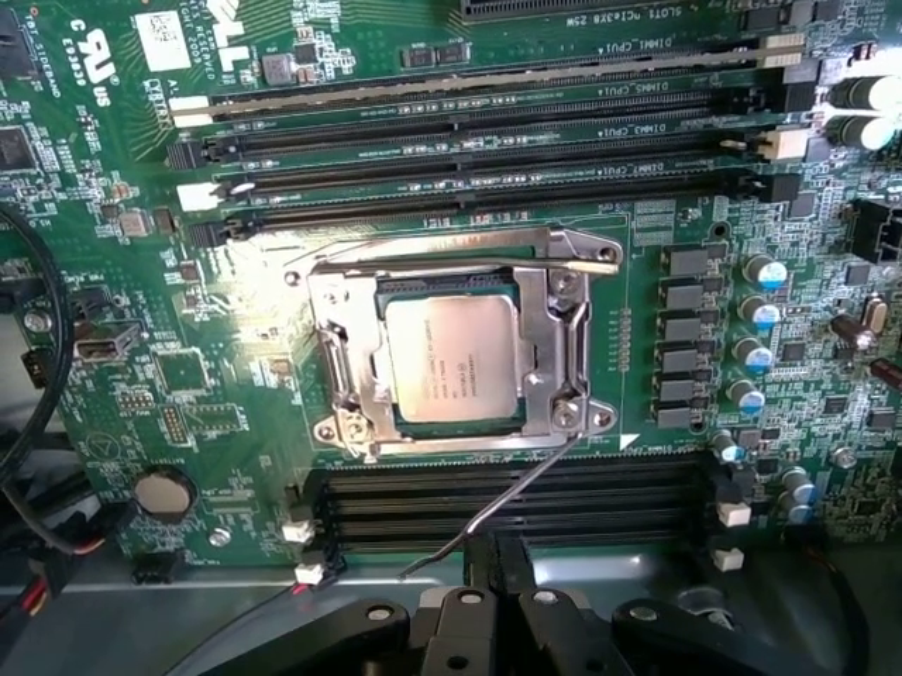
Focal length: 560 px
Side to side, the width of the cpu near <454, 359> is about 4cm.
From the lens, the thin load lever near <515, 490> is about 19cm away.
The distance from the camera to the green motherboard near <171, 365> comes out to 19cm.
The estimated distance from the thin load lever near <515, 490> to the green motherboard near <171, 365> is 13cm.
